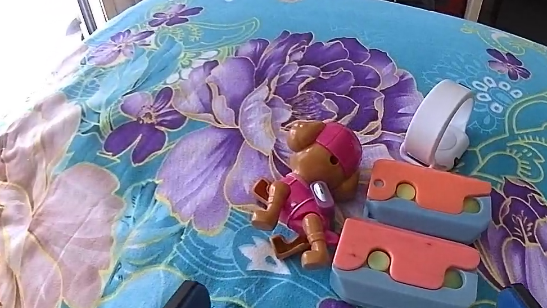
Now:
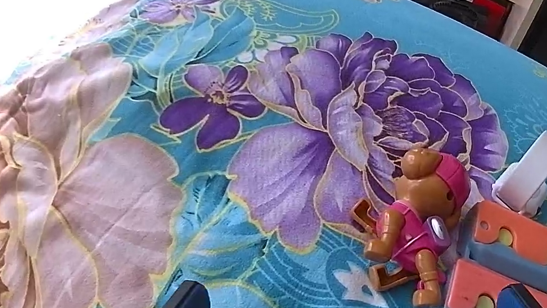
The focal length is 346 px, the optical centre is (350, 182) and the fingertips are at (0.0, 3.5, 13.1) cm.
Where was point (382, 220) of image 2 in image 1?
[270, 193]
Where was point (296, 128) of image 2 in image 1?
[212, 129]
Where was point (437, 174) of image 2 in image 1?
[317, 142]
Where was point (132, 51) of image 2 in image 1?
[82, 94]
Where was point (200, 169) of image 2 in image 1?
[135, 180]
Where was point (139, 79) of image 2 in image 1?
[87, 116]
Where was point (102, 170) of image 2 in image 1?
[62, 196]
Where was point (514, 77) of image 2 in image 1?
[437, 39]
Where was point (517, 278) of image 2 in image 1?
[425, 231]
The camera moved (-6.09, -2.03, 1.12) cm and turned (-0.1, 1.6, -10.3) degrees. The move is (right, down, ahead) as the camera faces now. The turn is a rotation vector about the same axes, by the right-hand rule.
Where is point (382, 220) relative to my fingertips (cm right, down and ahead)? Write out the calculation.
Same point in image 1: (270, 193)
Lens distortion: small
Corrected for the turn = (270, 193) rotated by (0.1, -1.6, 10.3) degrees = (259, 177)
Disparity in x = 259 - 382 = -123 px
Pixels from centre = 259 - 350 = -91 px
Depth = (focal length * move right - pixels from centre * move ahead) / disparity = (346 * (-6.09) - (-91) * 1.12) / (-123) = (-2107.14 - (-101.92)) / (-123) = -2005.22 / (-123) = 16.3 cm
Right of the camera = (x - centre x) * depth / focal length = (382 - 350) * 16.3 / 346 = 1.5 cm
Down from the camera = (y - centre y) * depth / focal length = (220 - 182) * 16.3 / 346 = 1.8 cm
From the fingertips = (right, down, depth) - fingertips = (1.5, 1.8, 16.3) - (0.0, 3.5, 13.1) = (1.5, -1.7, 3.2) cm
Is that point where the fingertips would close? no
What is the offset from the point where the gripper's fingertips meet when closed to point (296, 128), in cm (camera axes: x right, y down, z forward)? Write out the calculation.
Same point in image 1: (212, 129)
Lens distortion: too large to triangulate
Estimated depth ≈ 21.0 cm
Right of the camera ≈ -3.4 cm
Down from the camera ≈ -3.4 cm
From the fingertips = (right, down, depth) - fingertips = (-3.4, -3.4, 21.0) - (0.0, 3.5, 13.1) = (-3.4, -6.9, 7.9) cm
Is that point where the fingertips would close? no
